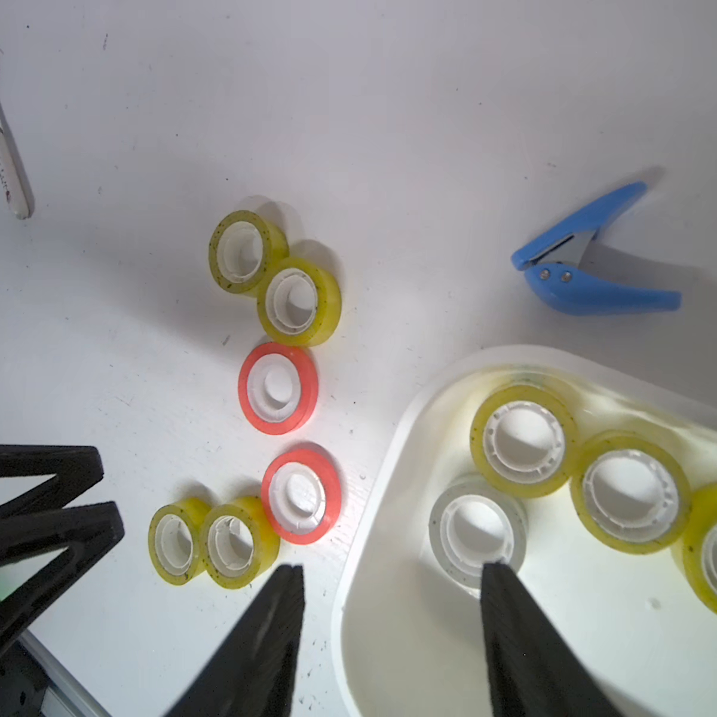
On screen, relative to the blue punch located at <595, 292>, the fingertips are lower.
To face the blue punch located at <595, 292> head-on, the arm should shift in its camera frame up.
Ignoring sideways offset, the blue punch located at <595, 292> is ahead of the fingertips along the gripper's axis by 10.5 cm.
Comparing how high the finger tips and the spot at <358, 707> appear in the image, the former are higher.
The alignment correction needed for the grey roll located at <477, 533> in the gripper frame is 4.6 cm right and 8.3 cm down.
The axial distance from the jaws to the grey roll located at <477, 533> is 8.7 cm.
